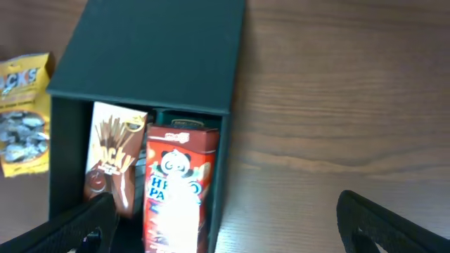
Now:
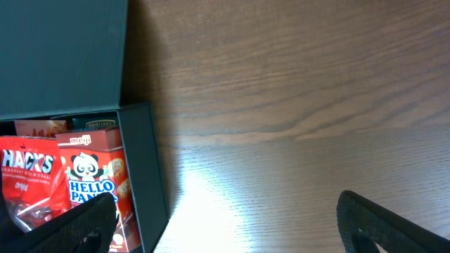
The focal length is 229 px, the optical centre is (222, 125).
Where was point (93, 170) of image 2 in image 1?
[182, 169]
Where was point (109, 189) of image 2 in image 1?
[194, 191]
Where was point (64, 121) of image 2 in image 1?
[145, 114]
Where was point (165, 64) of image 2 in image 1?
[256, 79]
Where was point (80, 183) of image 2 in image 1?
[164, 180]
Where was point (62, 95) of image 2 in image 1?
[167, 89]
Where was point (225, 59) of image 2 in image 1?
[315, 86]
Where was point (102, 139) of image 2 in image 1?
[200, 140]
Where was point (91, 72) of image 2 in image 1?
[200, 73]
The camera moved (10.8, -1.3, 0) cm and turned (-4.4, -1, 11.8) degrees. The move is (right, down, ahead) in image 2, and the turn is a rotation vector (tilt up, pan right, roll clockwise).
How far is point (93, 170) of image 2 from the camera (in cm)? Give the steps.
Same point in image 1: (182, 169)
Lens distortion: small
Without the rotation = (182, 169) rotated by (4.4, 1, -11.8) degrees = (194, 158)
Shift in x = 194 - 93 = 101 px
Pixels from centre = 194 - 222 = -28 px
Depth = (focal length × move right - pixels from centre × move ahead) / shift = (229 × 10.8 - (-28) × 0) / 101 = (2473.2 - 0) / 101 = 2473.2 / 101 = 24.5 cm
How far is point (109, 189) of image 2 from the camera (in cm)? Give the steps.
Same point in image 1: (194, 191)
Lens distortion: small
Without the rotation = (194, 191) rotated by (4.4, 1, -11.8) degrees = (211, 176)
Shift in x = 211 - 109 = 102 px
Pixels from centre = 211 - 222 = -11 px
Depth = (focal length × move right - pixels from centre × move ahead) / shift = (229 × 10.8 - (-11) × 0) / 102 = (2473.2 - 0) / 102 = 2473.2 / 102 = 24.2 cm
